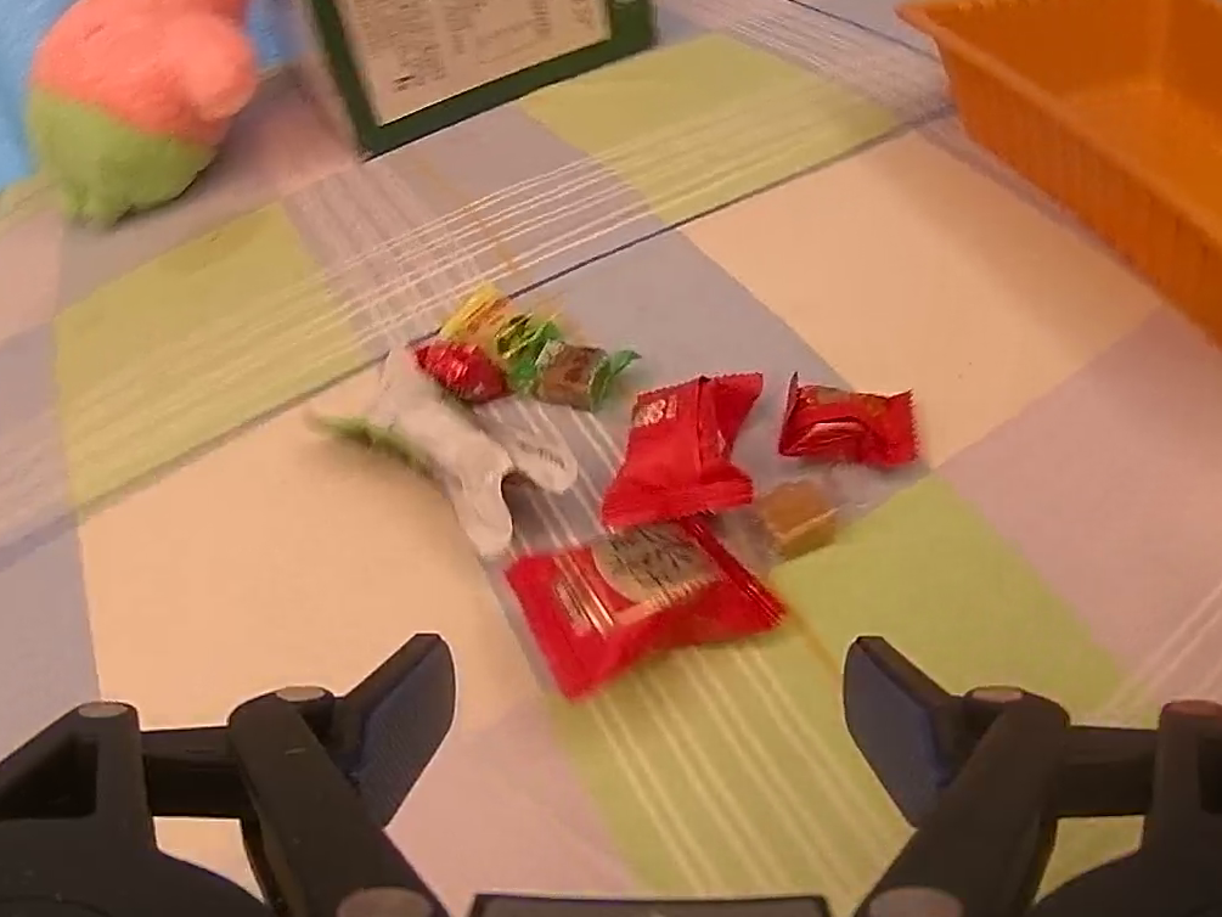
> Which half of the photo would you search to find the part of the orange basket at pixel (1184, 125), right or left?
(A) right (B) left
(A)
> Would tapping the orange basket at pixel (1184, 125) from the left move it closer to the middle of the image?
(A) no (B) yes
(A)
